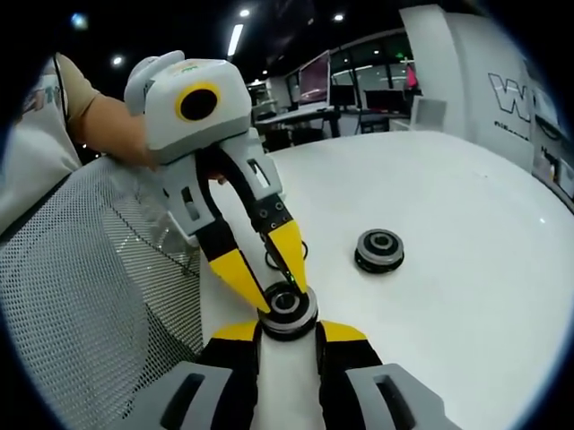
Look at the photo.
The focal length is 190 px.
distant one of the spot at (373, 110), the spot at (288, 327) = spot at (373, 110)
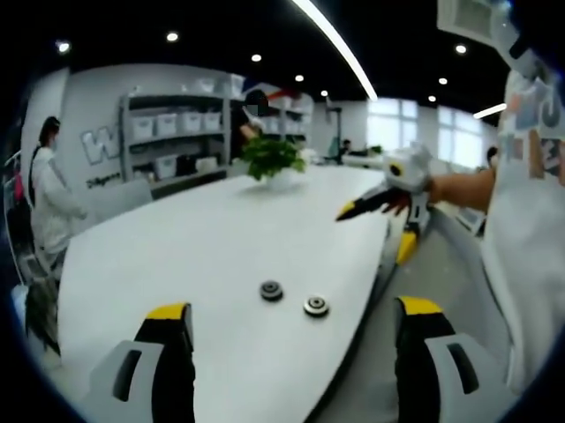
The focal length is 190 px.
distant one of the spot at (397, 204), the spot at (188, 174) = spot at (188, 174)
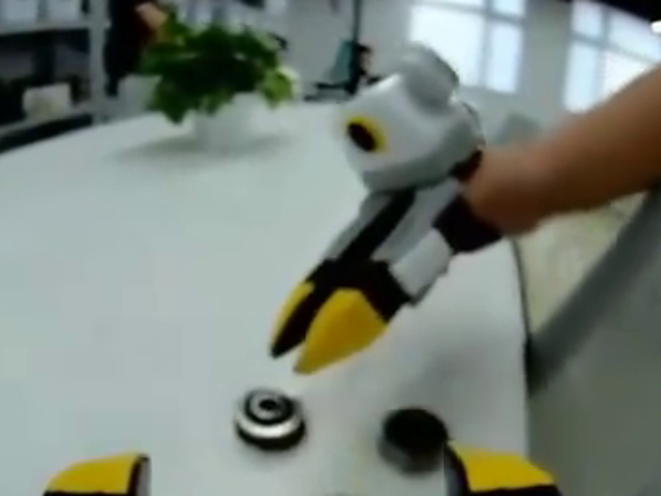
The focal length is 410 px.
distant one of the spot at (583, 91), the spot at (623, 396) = spot at (583, 91)
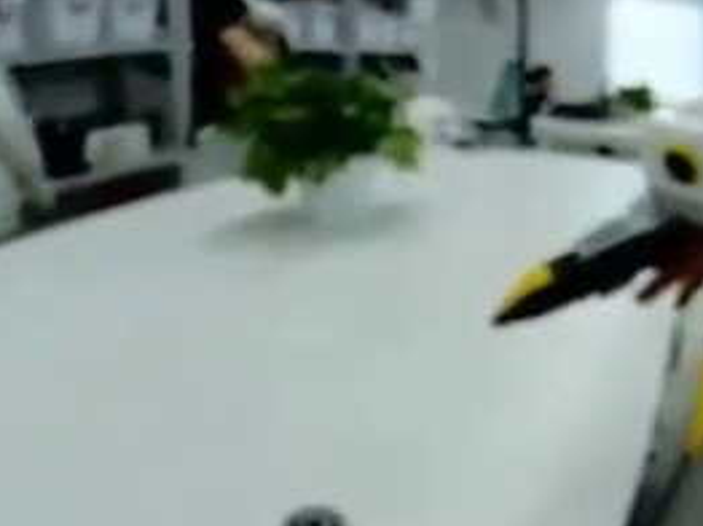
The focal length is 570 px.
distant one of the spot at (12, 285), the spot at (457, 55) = spot at (457, 55)
